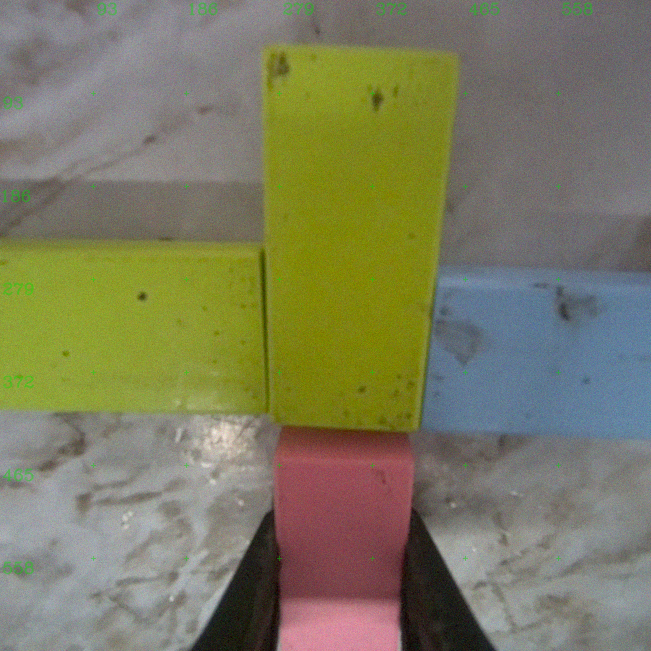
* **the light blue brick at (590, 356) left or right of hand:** Right
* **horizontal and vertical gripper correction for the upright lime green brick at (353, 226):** Right by 0 centimetres and up by 7 centimetres
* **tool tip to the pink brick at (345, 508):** 3 centimetres
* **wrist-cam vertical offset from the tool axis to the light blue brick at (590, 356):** Up by 5 centimetres
